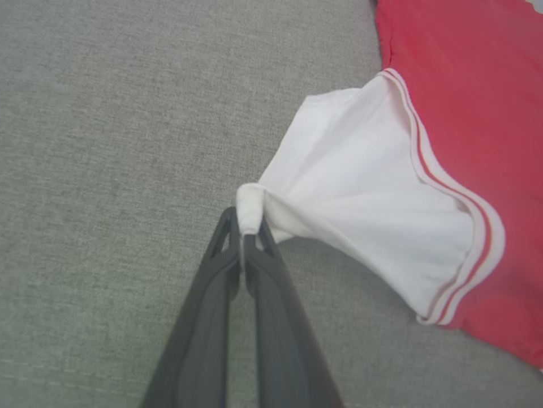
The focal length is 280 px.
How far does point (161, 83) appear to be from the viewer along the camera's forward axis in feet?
0.498

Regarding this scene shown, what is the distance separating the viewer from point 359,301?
137 millimetres

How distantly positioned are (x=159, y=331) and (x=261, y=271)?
70 mm

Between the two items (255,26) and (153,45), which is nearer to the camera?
(153,45)

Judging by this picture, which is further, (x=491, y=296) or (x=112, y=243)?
(x=491, y=296)

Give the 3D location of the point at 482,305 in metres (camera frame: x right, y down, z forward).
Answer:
(0.113, 0.054, 0.154)

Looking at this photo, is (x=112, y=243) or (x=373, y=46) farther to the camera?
(x=373, y=46)

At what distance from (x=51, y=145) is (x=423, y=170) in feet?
0.660

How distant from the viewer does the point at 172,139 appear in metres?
0.140

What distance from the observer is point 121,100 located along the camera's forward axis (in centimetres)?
14.3

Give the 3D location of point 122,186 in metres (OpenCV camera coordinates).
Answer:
(-0.072, -0.008, 0.128)

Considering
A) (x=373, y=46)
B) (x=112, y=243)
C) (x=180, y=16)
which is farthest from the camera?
(x=373, y=46)

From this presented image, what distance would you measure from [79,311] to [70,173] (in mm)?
64

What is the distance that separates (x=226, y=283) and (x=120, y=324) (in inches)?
2.80

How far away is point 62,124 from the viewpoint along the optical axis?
0.431 ft

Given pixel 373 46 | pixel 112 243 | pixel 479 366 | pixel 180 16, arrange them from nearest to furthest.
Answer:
pixel 112 243 < pixel 479 366 < pixel 180 16 < pixel 373 46

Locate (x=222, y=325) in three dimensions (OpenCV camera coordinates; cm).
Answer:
(-1.1, 2.8, 6.3)

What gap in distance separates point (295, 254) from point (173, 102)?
0.345 ft

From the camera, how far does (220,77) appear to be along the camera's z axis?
0.162m

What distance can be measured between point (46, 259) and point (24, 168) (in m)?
0.047

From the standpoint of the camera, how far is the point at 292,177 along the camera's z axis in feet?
0.447

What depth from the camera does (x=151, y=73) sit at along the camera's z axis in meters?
0.153

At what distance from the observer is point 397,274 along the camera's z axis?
0.464ft
